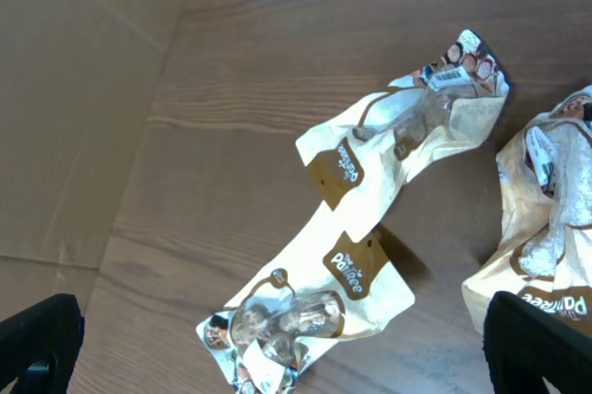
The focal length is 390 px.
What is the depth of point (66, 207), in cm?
56.0
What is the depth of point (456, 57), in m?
0.41
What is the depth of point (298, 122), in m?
0.50
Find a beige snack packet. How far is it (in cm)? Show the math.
Position in the image: (424, 121)
Edges: (321, 193), (504, 76)
Apparent size = sqrt((504 - 321)^2 + (193 - 76)^2) = 217 px
Physical size: about 20.8 cm
Distance from the camera = focal length * physical size / apparent size = 390 * 20.8 / 217 = 37.4 cm
